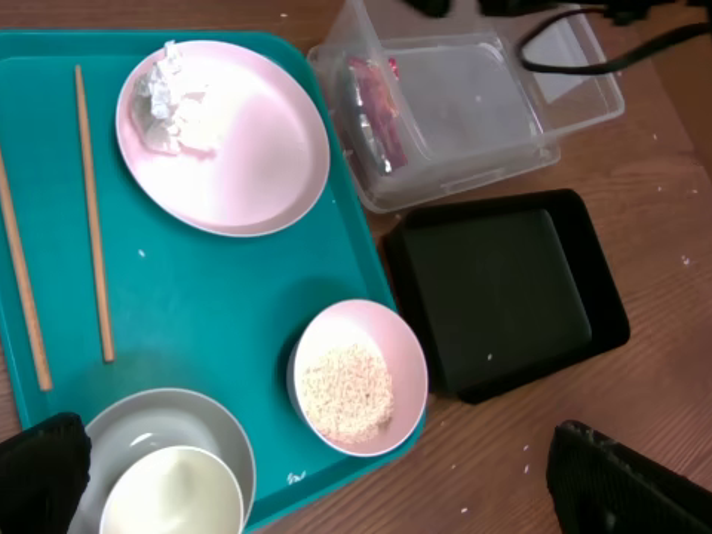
the depth at the spot at x=333, y=232? Reply in plain English.
From the viewpoint of this photo, the spot at x=333, y=232 is 456 mm away.
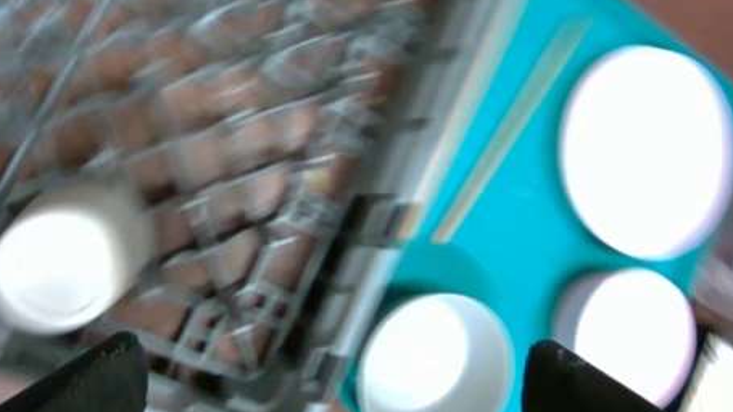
the depth at the spot at x=725, y=110? Reply in plain English.
From the viewpoint of this photo, the spot at x=725, y=110 is 511 mm away.
